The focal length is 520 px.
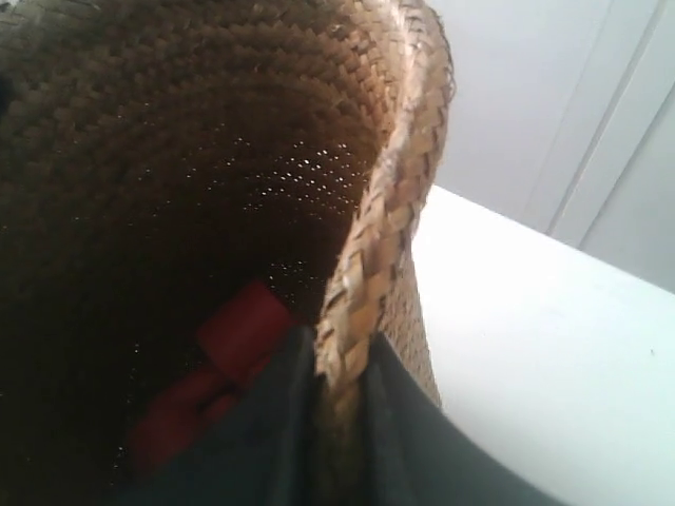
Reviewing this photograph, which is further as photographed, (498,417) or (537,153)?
(537,153)

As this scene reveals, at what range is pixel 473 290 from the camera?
1.465ft

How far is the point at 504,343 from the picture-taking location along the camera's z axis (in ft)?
1.359

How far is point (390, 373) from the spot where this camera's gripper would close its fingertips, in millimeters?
29

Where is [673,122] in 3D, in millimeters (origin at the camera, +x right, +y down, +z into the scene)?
(262, -84, 408)

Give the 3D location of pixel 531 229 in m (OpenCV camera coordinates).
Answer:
(0.182, -0.002, 0.489)

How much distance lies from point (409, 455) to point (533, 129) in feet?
1.507

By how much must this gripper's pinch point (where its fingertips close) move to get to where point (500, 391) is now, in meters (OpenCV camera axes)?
(0.123, 0.088, 0.269)

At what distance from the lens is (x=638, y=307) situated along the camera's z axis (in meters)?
0.432

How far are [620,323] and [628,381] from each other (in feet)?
0.165

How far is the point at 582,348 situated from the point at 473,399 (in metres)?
0.100

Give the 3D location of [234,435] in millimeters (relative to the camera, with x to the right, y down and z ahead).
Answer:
(-14, 29, 74)

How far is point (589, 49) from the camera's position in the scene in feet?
1.369

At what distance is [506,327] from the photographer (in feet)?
1.388

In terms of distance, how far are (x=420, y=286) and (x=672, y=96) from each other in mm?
242

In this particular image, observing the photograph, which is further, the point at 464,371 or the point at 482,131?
the point at 482,131

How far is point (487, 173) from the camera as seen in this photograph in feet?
1.724

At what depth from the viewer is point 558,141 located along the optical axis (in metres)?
0.469

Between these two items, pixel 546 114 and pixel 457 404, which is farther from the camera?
pixel 546 114

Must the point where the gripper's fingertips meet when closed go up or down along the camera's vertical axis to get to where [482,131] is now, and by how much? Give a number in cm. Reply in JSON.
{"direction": "up", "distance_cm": 12.9}

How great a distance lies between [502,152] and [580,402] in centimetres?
23.7

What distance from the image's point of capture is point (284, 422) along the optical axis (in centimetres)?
7.7

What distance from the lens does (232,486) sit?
0.061m

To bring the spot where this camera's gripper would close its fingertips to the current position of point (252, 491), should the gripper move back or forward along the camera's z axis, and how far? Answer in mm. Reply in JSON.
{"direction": "back", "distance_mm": 61}
